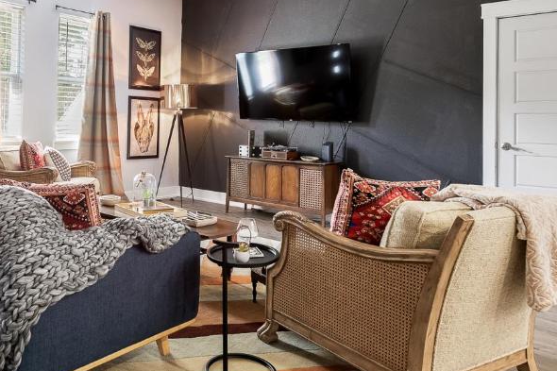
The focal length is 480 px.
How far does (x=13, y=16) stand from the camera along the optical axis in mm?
4655

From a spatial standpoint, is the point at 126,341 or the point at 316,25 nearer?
the point at 126,341

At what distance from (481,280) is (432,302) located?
24 cm

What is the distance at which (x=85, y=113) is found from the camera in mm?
5319

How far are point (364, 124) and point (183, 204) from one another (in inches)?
96.4

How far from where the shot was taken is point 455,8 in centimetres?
447

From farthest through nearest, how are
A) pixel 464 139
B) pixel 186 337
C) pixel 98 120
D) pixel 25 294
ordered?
pixel 98 120
pixel 464 139
pixel 186 337
pixel 25 294

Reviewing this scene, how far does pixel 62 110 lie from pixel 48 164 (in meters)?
1.15

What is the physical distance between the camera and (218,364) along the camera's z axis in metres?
2.18

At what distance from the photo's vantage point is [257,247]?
2224 millimetres

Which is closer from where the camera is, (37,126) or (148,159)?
(37,126)

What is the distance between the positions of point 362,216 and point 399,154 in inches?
115

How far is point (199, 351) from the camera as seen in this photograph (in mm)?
2272

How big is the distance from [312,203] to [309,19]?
2.07 meters

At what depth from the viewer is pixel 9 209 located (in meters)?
1.57

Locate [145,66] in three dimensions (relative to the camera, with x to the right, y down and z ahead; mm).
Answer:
(-1758, -1576, 6047)

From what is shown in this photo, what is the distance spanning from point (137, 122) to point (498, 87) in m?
4.09

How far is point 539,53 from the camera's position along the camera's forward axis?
4158 mm

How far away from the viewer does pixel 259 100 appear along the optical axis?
18.4 ft

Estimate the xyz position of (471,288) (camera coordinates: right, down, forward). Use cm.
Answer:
(65, 35, 182)

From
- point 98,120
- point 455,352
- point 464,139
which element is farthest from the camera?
point 98,120

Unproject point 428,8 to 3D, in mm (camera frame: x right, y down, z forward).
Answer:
(1382, -1670, 4607)
